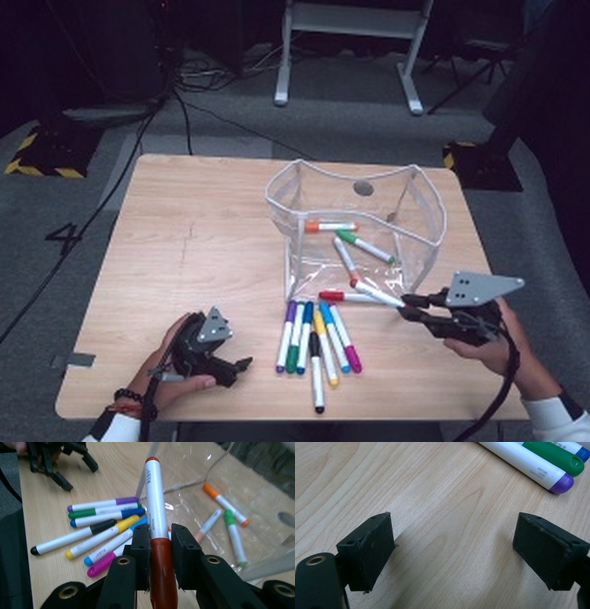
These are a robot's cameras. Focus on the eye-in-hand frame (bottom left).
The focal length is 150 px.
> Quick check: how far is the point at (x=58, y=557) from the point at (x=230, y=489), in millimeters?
~414 millimeters
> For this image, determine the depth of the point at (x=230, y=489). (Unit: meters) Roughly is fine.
~0.39 meters
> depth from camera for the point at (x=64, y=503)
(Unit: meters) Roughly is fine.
~0.30 meters
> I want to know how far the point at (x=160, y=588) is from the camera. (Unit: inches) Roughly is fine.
~3 inches
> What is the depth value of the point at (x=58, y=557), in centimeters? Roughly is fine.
~23 centimeters
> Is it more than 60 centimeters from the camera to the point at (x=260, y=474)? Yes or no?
no
